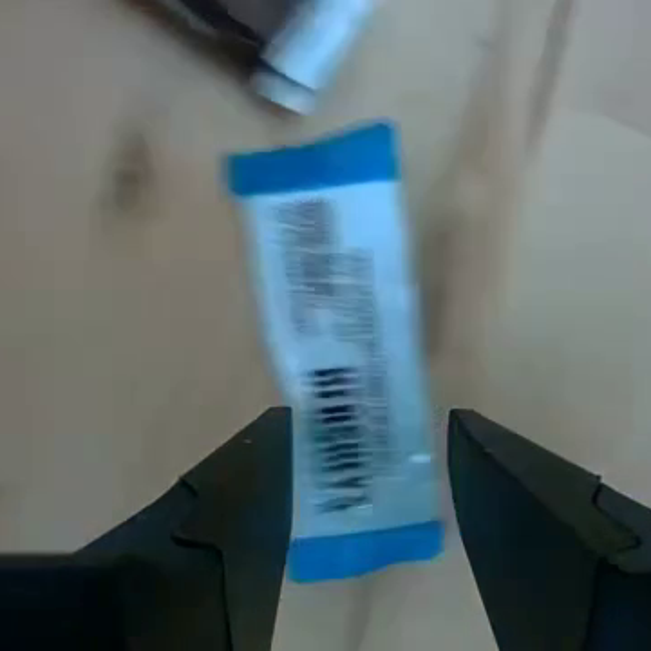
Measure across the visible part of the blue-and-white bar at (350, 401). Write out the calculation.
Physical span ≈ 9.2 cm
Endpoints: (310, 142), (377, 569)
Span in the image = √((377 - 310)² + (569 - 142)²) = 432 px
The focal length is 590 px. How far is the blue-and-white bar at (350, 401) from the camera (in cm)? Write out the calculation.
Distance from the camera = focal length · physical span / span in the image = 590 · 9.2 / 432 = 12.6 cm
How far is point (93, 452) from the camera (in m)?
0.124
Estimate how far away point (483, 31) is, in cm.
13.2
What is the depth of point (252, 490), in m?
0.072
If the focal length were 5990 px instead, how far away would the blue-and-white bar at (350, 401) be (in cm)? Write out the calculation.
Distance from the camera = focal length · physical span / span in the image = 5990 · 9.2 / 432 = 127.6 cm
